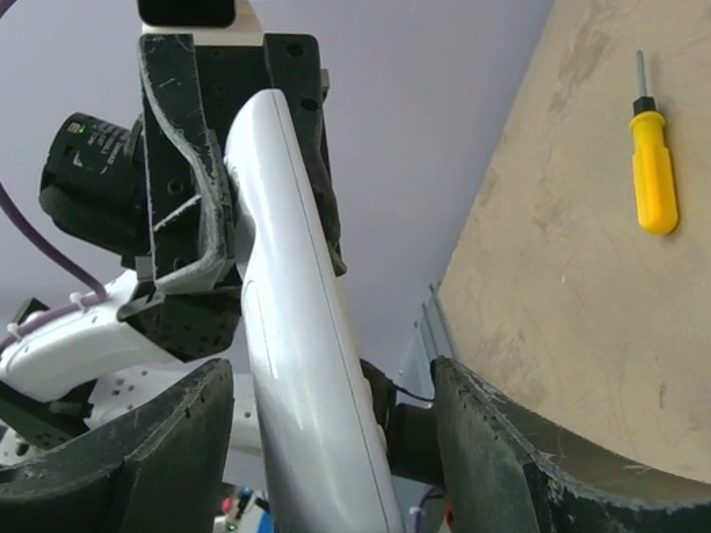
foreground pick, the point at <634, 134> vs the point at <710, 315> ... The point at <710, 315>.
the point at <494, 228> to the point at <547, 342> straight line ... 20.9 cm.
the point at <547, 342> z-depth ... 42.6 cm.
